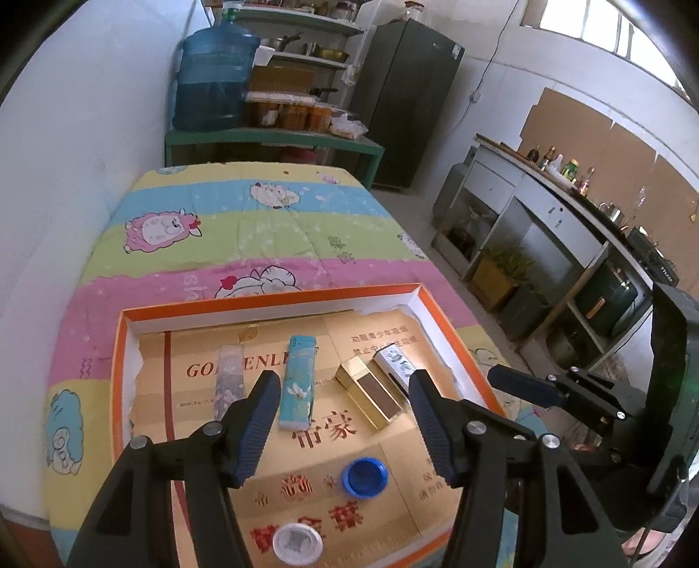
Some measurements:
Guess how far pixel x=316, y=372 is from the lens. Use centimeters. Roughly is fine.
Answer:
The camera is 21 centimeters from pixel x=316, y=372.
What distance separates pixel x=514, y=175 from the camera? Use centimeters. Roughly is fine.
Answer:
About 96 centimeters from the camera.
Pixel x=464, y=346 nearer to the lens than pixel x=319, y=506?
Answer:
no
